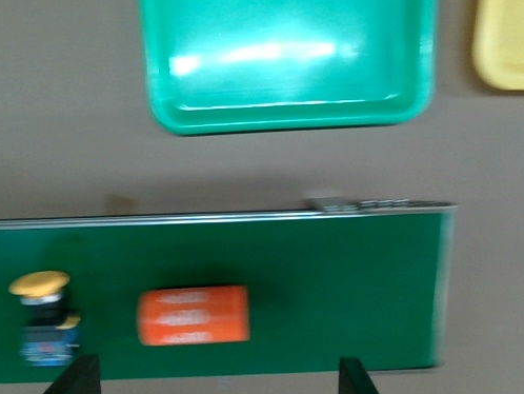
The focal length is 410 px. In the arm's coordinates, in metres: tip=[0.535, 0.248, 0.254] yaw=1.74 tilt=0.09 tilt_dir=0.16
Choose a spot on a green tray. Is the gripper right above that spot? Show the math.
Green tray: pixel (346, 280)
Where the gripper would land: (234, 245)
Gap right in the image ≈ 0.098 m
Gap up in the image ≈ -0.035 m
Image right, in the arm's axes = (cos(yaw), sin(yaw)) = (cos(1.74), sin(1.74)) = (-0.168, 0.986)
Image up, in the arm's axes = (-sin(yaw), cos(yaw)) = (-0.986, -0.168)
Move = gap right * image right + gap up * image up = 0.098 * (-0.168, 0.986) + (-0.035) * (-0.986, -0.168) = (0.018, 0.103) m
Target = tip + move = (0.535, 0.248) + (0.018, 0.103) = (0.553, 0.351) m
Length of the move = sqrt(0.018^2 + 0.103^2) = 0.105 m
Lined up (within 0.02 m)? 0.105 >= 0.02, so no
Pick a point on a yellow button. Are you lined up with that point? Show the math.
Yellow button: pixel (42, 283)
Where the gripper would land: (234, 245)
Gap right in the image ≈ -0.162 m
Gap up in the image ≈ -0.029 m
Image right, in the arm's axes = (cos(yaw), sin(yaw)) = (cos(1.74), sin(1.74)) = (-0.168, 0.986)
Image up, in the arm's axes = (-sin(yaw), cos(yaw)) = (-0.986, -0.168)
Move = gap right * image right + gap up * image up = -0.162 * (-0.168, 0.986) + (-0.029) * (-0.986, -0.168) = (0.056, -0.155) m
Target = tip + move = (0.535, 0.248) + (0.056, -0.155) = (0.591, 0.093) m
Length of the move = sqrt(0.056^2 + (-0.155)^2) = 0.165 m
Lined up (within 0.02 m)? 0.165 >= 0.02, so no
